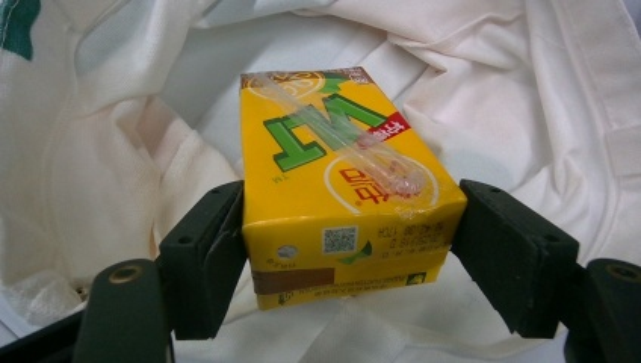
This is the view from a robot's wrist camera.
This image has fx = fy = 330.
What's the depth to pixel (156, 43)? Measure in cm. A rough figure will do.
15 cm

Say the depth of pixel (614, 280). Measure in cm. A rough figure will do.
6 cm

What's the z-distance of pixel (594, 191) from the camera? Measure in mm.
162 mm

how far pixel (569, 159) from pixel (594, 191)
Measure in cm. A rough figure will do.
2 cm

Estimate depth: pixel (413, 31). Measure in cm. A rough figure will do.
20 cm

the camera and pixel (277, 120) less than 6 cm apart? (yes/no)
no

